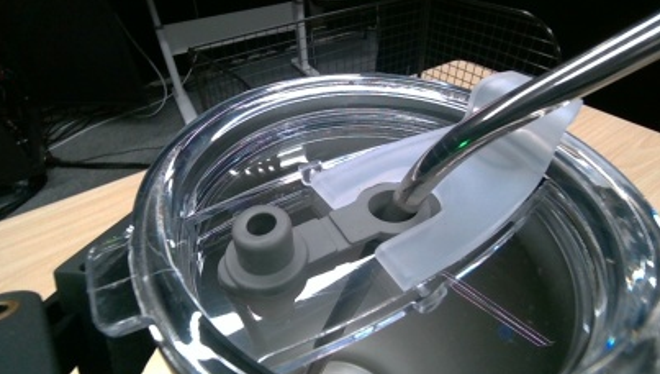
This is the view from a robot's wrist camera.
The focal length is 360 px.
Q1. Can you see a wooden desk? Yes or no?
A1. Yes.

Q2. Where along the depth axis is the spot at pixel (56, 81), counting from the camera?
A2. Roughly 169 cm.

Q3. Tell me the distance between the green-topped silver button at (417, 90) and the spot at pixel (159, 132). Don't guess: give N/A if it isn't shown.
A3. N/A

